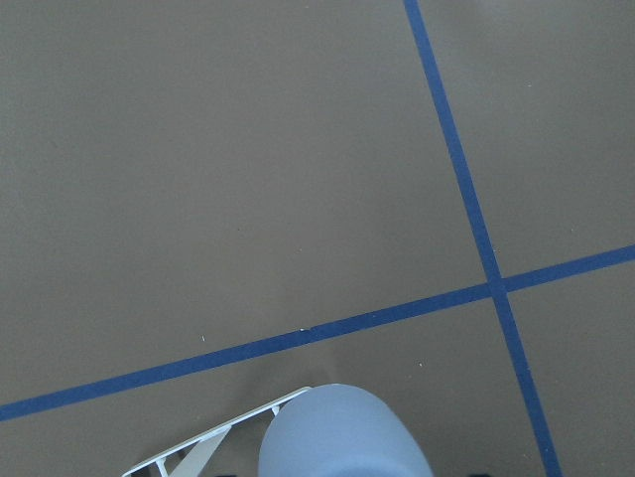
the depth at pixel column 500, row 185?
330 millimetres

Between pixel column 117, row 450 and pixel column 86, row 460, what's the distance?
21 millimetres

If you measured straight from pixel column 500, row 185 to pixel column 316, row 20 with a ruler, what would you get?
184 millimetres

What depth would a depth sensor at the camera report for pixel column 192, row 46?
344 millimetres

